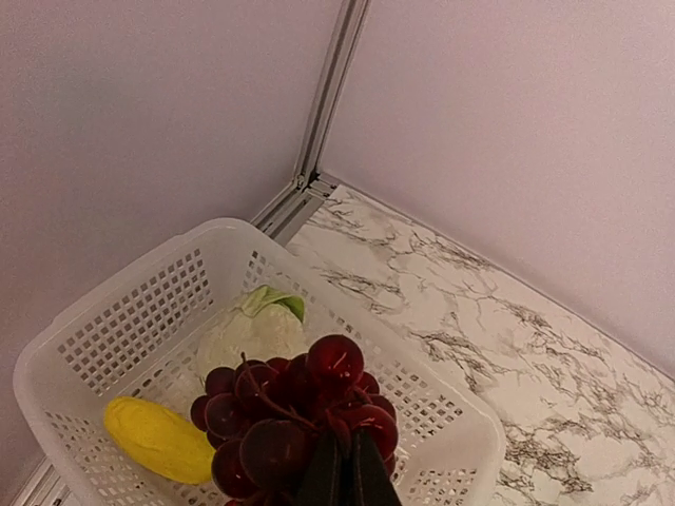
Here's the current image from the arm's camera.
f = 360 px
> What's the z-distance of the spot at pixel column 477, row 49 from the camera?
0.409 m
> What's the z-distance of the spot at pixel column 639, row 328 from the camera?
0.539 m
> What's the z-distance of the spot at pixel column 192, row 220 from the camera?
0.379 m
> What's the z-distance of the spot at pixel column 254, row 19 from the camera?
0.284 m
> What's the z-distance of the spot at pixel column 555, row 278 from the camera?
0.568 m
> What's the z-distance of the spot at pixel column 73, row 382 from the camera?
0.235 m
